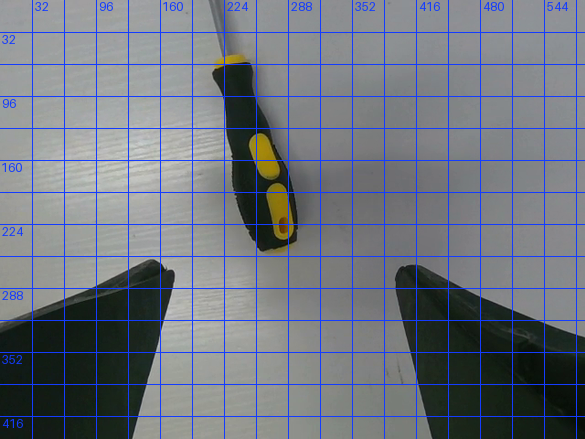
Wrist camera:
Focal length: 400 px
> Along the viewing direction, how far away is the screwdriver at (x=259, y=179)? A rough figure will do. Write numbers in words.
Nineteen centimetres.
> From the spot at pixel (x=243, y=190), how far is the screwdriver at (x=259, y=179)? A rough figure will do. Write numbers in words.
One centimetre.
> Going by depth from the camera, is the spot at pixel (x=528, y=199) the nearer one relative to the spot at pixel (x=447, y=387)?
No.
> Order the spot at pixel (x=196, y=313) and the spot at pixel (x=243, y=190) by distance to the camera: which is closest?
The spot at pixel (x=243, y=190).
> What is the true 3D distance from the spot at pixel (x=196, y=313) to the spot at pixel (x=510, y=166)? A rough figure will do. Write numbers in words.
Twenty centimetres.
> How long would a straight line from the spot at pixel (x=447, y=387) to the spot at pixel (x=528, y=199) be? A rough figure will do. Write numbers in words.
Seventeen centimetres.
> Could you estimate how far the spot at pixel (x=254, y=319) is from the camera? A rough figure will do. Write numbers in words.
Twenty-three centimetres.
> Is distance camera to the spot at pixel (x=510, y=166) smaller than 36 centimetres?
Yes.
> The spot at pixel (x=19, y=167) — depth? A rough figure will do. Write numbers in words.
Twenty-one centimetres.
